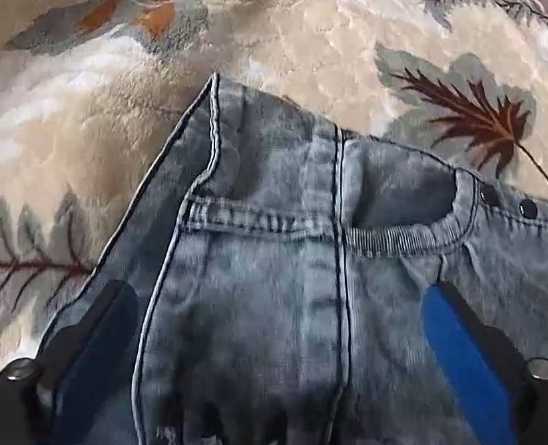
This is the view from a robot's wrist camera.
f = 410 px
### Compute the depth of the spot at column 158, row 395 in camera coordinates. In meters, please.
0.116 m.

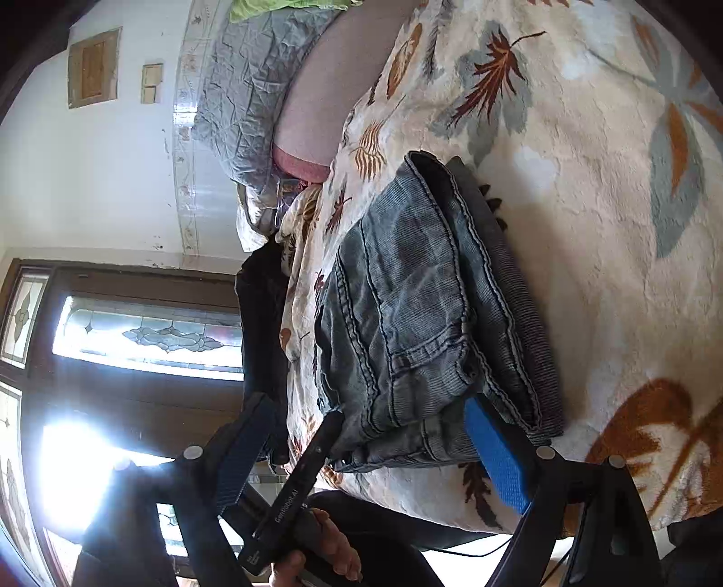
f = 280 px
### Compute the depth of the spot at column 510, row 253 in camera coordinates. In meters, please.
0.142 m.

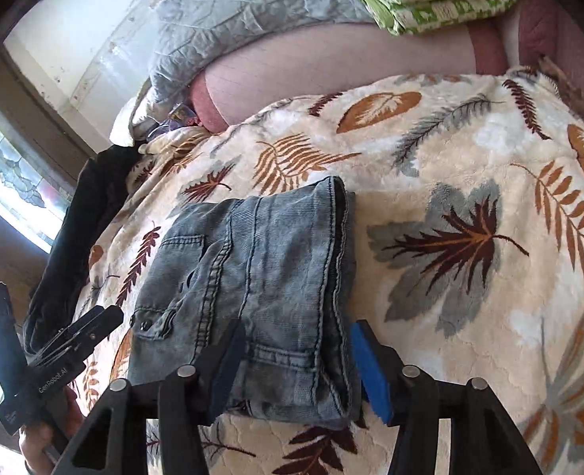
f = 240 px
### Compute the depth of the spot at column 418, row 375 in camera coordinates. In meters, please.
0.064 m.

